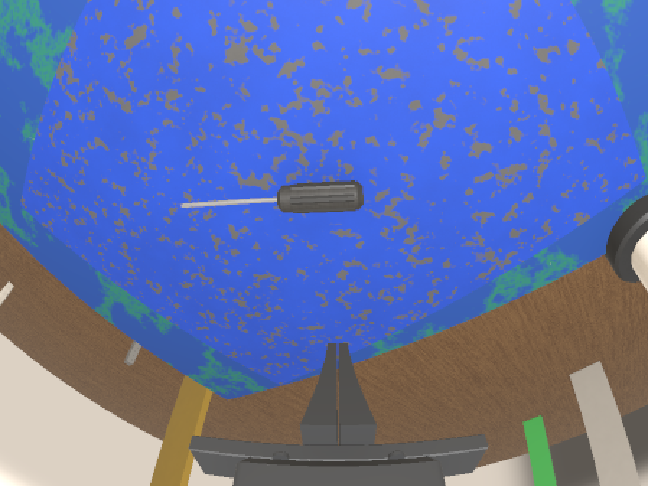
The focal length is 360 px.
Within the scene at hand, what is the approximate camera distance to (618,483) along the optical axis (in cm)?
130.9

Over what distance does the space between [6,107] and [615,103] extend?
0.477 metres

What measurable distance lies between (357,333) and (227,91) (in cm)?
24.5

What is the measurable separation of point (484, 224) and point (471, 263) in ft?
0.128

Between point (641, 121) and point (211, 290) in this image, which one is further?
point (211, 290)

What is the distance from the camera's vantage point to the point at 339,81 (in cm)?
19.3

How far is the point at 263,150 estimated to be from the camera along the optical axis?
0.745 feet

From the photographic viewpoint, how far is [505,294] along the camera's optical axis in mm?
289

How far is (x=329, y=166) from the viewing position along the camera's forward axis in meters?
0.230

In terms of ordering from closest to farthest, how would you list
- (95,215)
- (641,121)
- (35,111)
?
(641,121)
(35,111)
(95,215)

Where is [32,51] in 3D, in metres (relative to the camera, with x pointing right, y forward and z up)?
(-0.227, 0.184, 0.142)

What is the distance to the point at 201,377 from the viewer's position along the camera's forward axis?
0.443 m

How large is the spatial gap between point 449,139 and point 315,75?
0.091m

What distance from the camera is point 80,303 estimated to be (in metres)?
2.068

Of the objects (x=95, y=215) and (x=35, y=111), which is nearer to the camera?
(x=35, y=111)

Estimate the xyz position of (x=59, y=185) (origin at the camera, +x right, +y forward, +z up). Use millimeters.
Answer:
(-240, 262, 50)

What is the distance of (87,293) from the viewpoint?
14.16 inches
